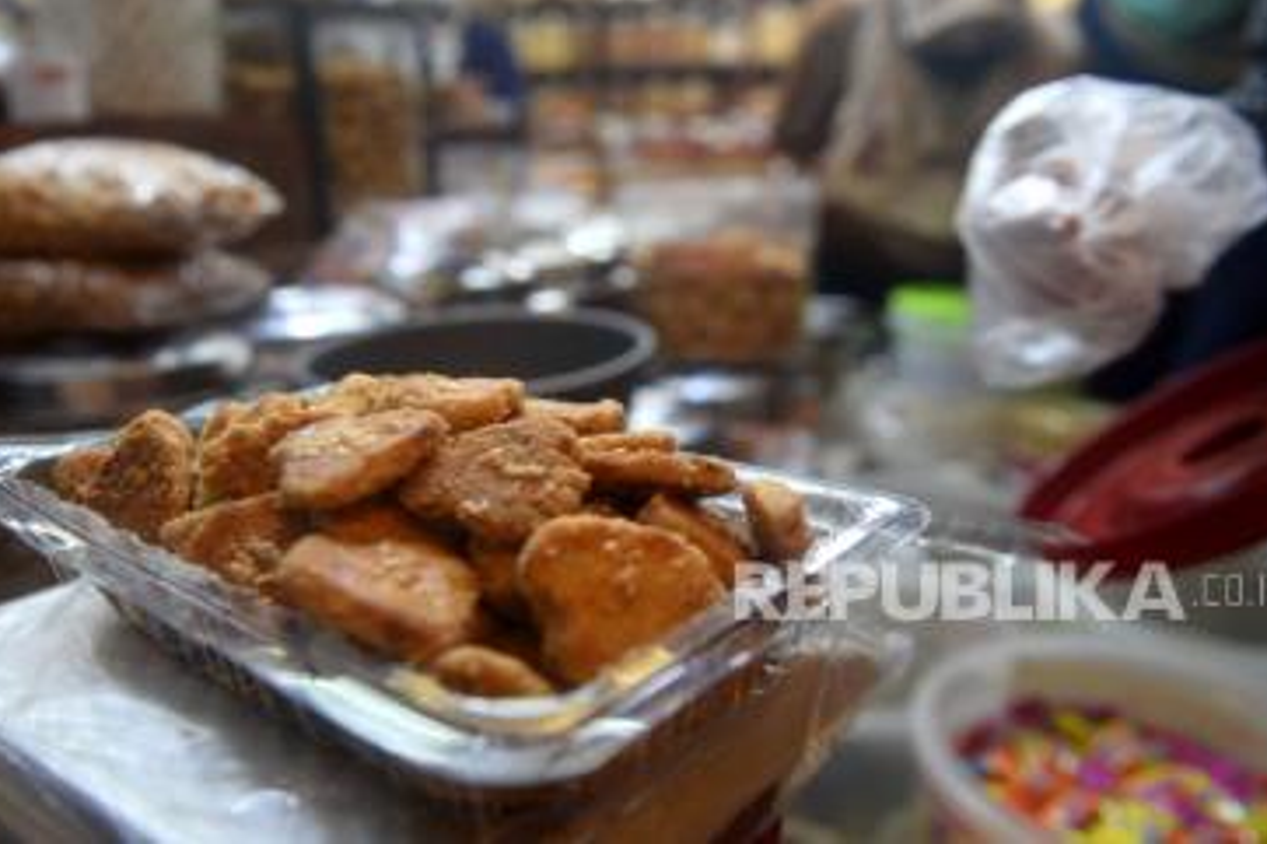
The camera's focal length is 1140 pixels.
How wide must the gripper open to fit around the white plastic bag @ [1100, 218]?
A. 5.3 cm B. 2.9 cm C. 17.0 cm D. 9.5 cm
C. 17.0 cm
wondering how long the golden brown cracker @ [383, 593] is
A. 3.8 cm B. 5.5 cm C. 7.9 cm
B. 5.5 cm
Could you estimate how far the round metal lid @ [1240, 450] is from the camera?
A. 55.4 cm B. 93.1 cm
A. 55.4 cm
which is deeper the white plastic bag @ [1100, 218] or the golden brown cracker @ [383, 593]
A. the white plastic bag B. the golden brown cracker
A. the white plastic bag
